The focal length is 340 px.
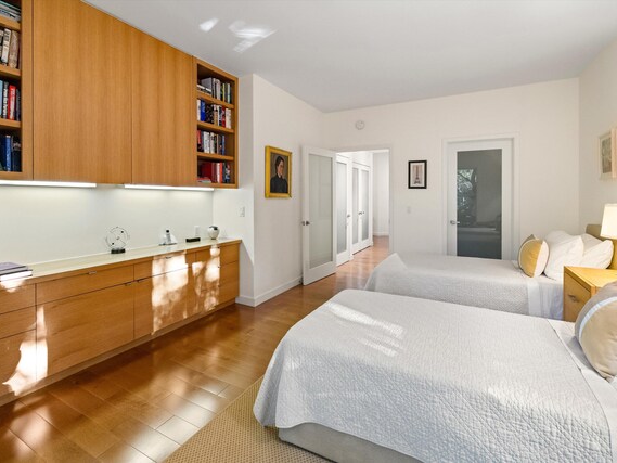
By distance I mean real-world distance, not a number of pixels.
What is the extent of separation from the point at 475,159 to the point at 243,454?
460cm

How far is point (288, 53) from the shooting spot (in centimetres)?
342

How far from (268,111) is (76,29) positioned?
2.15m

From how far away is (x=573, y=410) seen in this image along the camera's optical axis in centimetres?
119

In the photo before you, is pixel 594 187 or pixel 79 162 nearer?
pixel 79 162

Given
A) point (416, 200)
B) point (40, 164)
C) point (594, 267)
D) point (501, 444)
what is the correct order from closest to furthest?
point (501, 444) → point (40, 164) → point (594, 267) → point (416, 200)

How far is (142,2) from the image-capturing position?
2.55 m

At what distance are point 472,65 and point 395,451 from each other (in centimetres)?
389

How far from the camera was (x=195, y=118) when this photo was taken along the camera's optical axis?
11.6ft

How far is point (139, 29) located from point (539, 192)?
486 centimetres

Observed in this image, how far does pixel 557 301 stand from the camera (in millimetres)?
2857

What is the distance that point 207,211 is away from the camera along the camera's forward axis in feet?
13.9

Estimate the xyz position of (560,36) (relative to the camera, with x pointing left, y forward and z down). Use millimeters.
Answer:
(-2307, 3135, -1791)

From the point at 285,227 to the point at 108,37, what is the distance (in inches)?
111

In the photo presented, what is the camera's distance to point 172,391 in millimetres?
2288

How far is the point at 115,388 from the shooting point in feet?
7.60

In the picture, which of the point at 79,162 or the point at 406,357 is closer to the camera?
the point at 406,357

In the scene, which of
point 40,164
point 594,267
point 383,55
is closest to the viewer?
point 40,164

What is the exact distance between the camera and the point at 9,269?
6.90 feet

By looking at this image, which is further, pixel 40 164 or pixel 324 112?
pixel 324 112

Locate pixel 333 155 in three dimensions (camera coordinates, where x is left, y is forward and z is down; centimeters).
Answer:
(-41, 563, -126)

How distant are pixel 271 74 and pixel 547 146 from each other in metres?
3.57

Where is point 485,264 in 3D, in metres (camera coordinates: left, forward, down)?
(-1.96, 3.79, 0.36)
